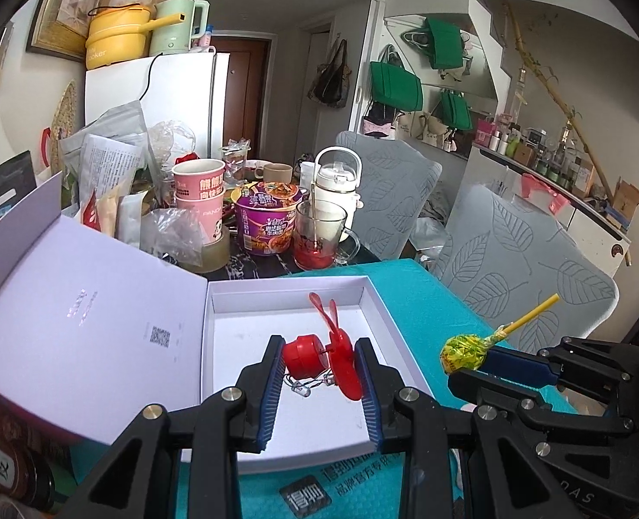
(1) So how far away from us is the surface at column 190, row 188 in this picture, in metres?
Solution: Approximately 0.352 metres
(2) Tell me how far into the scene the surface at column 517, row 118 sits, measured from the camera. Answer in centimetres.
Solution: Approximately 131.3 centimetres
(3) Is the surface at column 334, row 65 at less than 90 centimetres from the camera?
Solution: No
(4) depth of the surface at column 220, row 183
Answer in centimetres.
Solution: Approximately 38.7 centimetres
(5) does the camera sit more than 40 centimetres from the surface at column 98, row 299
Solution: No
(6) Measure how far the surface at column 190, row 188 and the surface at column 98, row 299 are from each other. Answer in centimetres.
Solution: Approximately 22.0 centimetres
